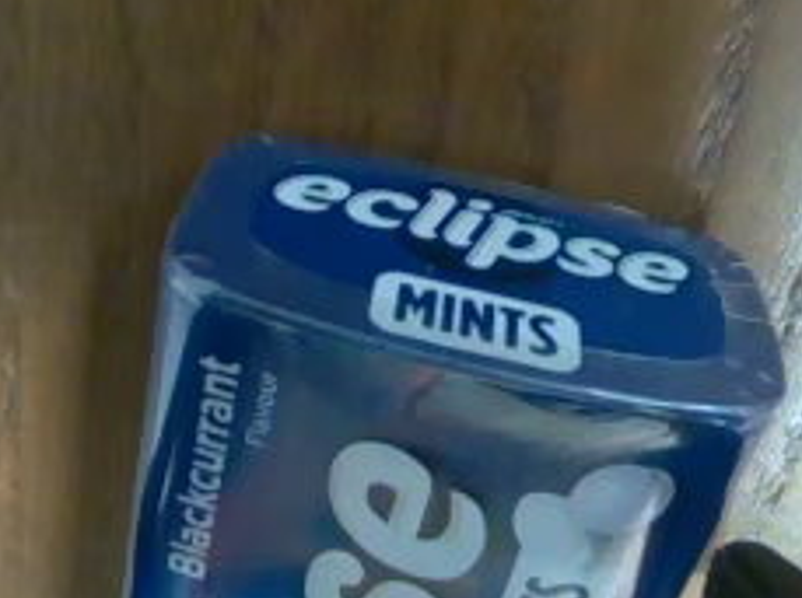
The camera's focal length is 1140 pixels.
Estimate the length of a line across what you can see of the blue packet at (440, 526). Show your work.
True size ≈ 3.8 cm
Opposite edges: (137, 489), (700, 558)
Size in the image = √((700 − 137)² + (558 − 489)²) = 567 px
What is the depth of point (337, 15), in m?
0.083
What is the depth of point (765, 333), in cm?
7.4
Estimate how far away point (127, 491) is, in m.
0.110
